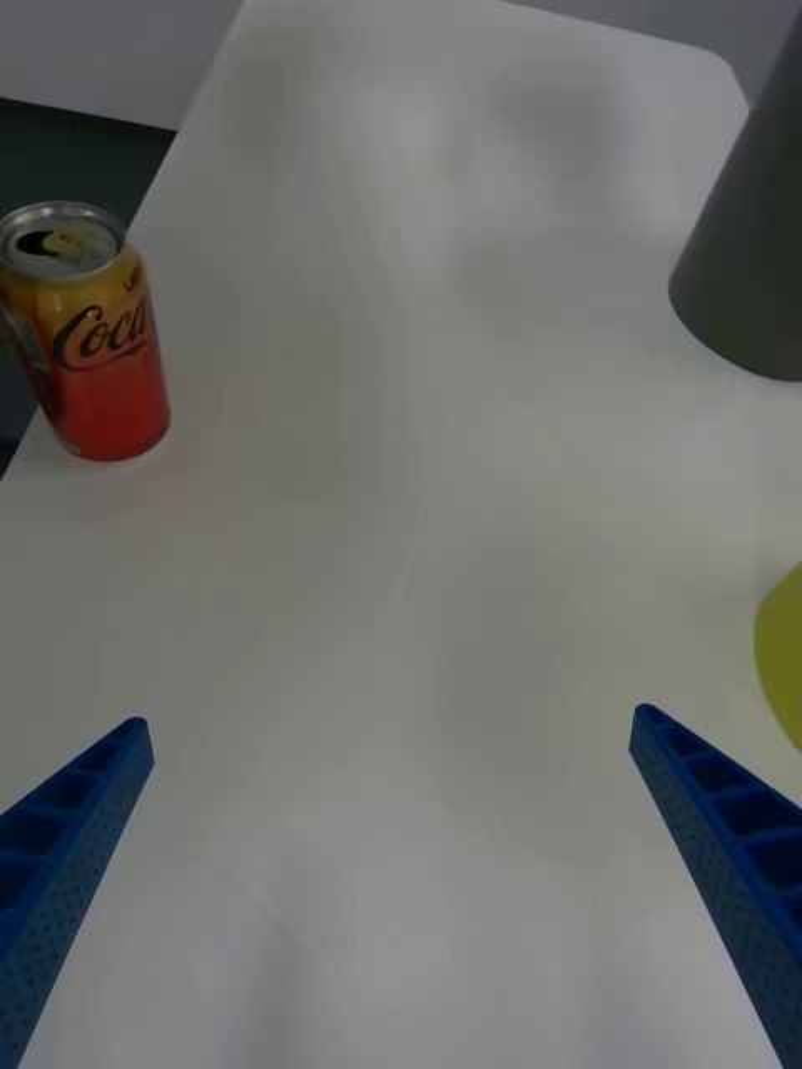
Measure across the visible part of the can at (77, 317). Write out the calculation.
Real size ≈ 13.2 cm
Endpoints: (57, 203), (104, 461)
Size in the image = √((104 − 57)² + (461 − 203)²) = 262 px
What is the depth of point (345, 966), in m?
0.27
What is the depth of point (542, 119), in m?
0.70
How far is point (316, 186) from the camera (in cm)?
55.6
